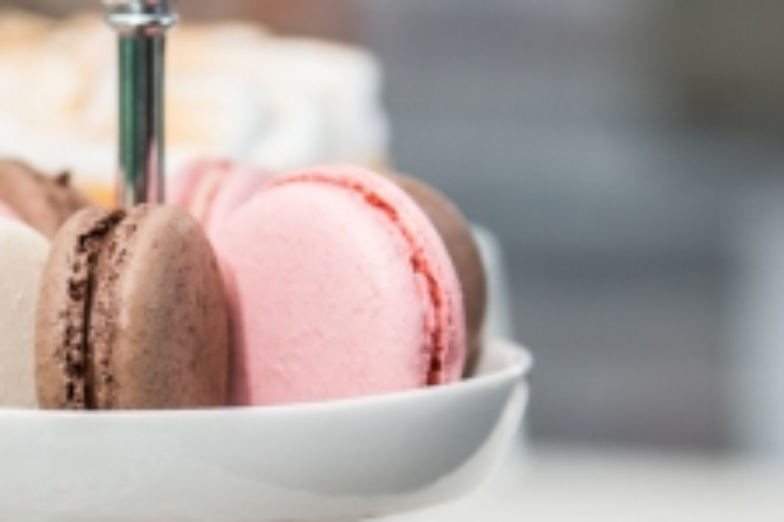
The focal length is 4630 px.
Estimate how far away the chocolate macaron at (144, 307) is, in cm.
83.9
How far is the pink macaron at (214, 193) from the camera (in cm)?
91.7
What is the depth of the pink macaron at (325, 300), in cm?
86.2
